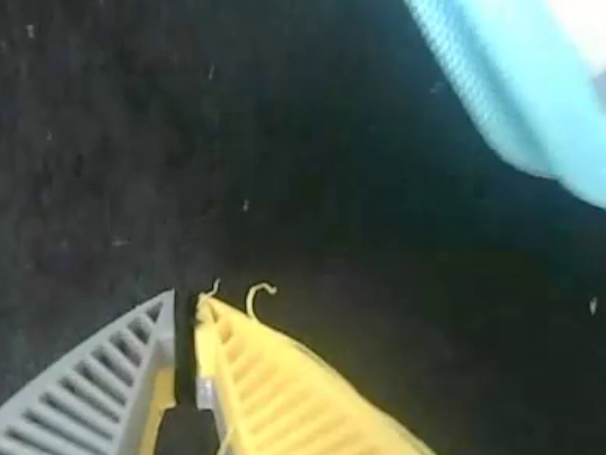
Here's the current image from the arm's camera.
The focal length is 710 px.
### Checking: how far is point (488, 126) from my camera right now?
0.128 meters or so.

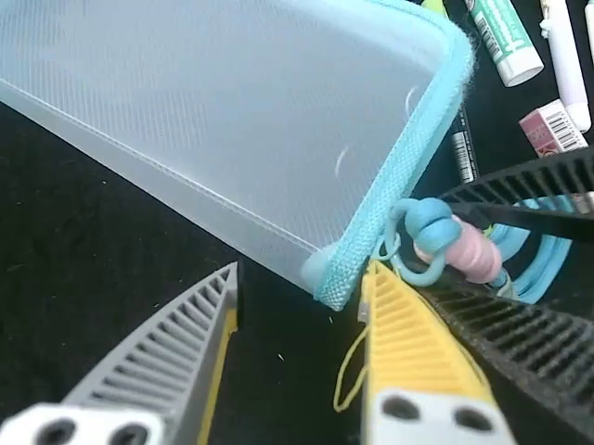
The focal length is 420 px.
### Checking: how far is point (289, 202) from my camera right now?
0.177 meters or so.

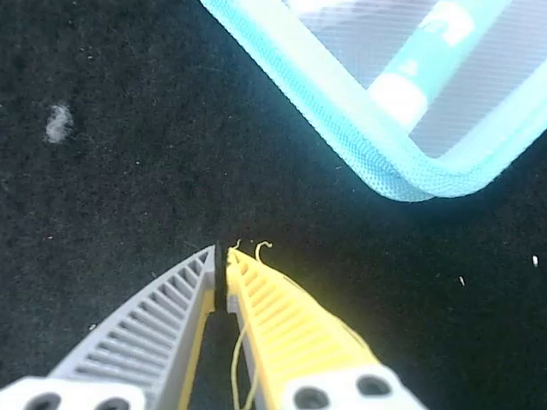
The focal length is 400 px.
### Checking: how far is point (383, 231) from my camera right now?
0.147 meters or so.

